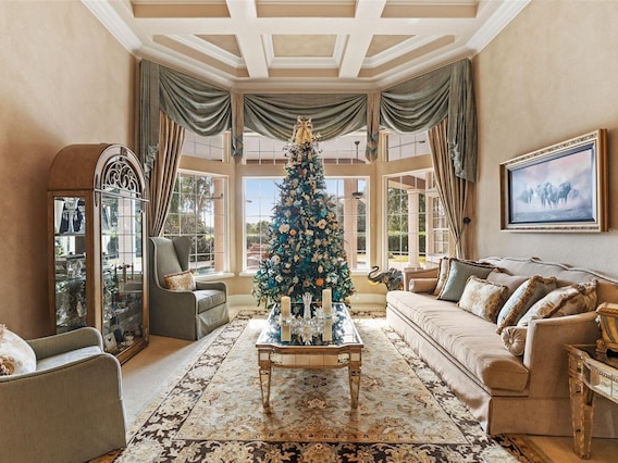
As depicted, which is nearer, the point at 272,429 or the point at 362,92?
the point at 272,429

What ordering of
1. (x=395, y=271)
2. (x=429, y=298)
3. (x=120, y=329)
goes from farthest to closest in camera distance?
(x=395, y=271) → (x=429, y=298) → (x=120, y=329)

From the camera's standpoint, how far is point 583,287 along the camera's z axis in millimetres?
2362

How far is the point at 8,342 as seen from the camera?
187 cm

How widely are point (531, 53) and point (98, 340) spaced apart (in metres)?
4.64

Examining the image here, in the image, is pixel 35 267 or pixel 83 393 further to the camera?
pixel 35 267

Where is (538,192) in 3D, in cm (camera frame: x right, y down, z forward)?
(223, -38, 325)

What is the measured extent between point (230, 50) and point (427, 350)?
14.9ft

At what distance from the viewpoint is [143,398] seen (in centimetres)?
252

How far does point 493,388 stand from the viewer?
6.90 feet

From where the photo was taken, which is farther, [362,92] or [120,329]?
[362,92]

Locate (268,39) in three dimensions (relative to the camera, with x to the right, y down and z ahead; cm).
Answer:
(-54, -252, 427)

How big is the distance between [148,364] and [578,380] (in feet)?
11.1

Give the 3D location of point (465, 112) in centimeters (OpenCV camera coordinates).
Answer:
(202, -155, 429)

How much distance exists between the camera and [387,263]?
5.56 m

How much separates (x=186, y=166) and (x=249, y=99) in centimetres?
144

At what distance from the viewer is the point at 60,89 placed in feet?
9.56

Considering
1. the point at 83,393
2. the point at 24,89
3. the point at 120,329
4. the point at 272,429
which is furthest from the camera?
the point at 120,329

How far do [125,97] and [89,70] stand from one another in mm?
711

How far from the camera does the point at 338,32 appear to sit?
3.95 m

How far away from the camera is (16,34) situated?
2446 millimetres

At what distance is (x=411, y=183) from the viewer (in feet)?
17.7

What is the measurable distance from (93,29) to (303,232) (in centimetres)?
314
